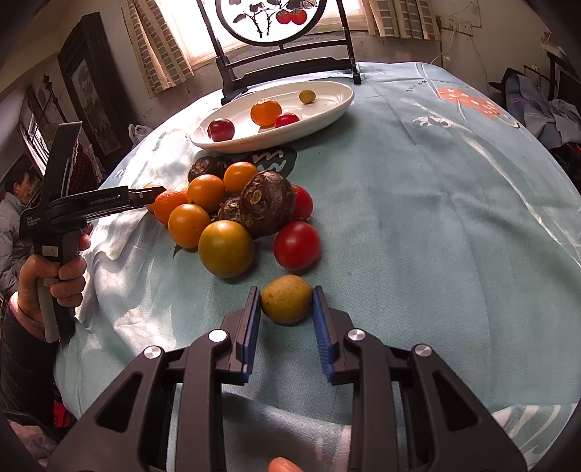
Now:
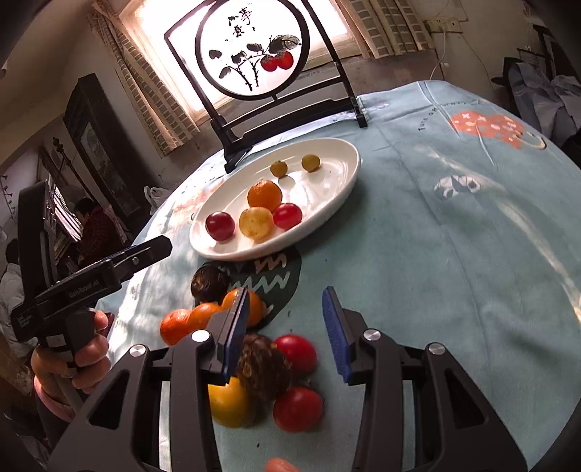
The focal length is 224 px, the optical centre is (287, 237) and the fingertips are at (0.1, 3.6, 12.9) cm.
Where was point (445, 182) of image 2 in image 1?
[422, 118]
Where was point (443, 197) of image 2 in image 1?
[419, 126]
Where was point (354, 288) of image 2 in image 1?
[344, 168]
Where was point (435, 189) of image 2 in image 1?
[413, 121]
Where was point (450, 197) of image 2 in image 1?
[425, 126]
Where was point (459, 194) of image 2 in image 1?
[433, 125]
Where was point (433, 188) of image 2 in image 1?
[411, 121]
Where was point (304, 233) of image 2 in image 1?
[301, 133]
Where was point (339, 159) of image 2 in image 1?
[334, 95]
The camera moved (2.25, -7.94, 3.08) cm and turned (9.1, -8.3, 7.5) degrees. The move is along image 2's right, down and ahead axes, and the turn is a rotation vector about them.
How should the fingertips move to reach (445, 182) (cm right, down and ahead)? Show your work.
In image 1: (422, 118)
Lens distortion: too large to triangulate
Depth ≈ 17.5 cm
Right of the camera ≈ 15.5 cm
Down from the camera ≈ -5.4 cm
Offset = (right, down, depth) - fingertips = (15.5, -5.4, 17.5) - (0.1, 3.6, 12.9) = (15.4, -9.0, 4.6) cm
Between the fingers? no
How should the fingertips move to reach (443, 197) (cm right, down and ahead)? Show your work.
In image 1: (419, 126)
Lens distortion: too large to triangulate
Depth ≈ 16.8 cm
Right of the camera ≈ 14.4 cm
Down from the camera ≈ -3.6 cm
Offset = (right, down, depth) - fingertips = (14.4, -3.6, 16.8) - (0.1, 3.6, 12.9) = (14.3, -7.2, 3.9) cm
Between the fingers? no
